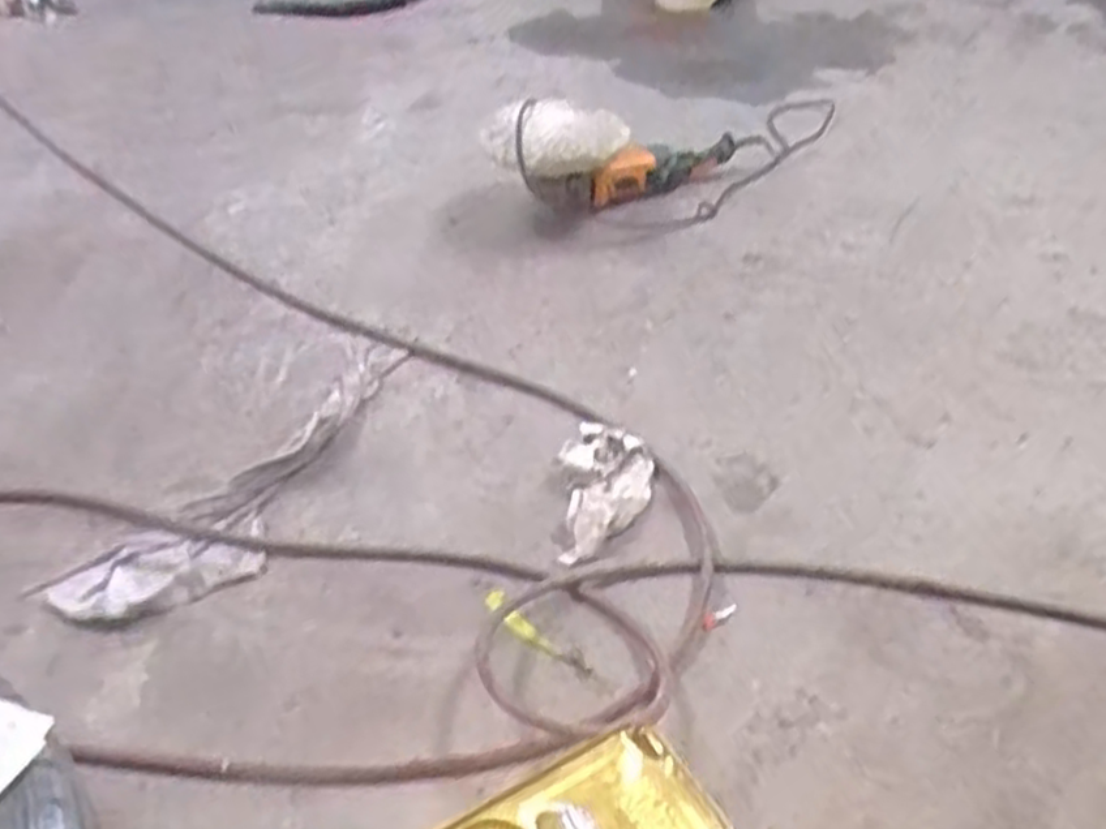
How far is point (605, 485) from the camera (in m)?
1.090
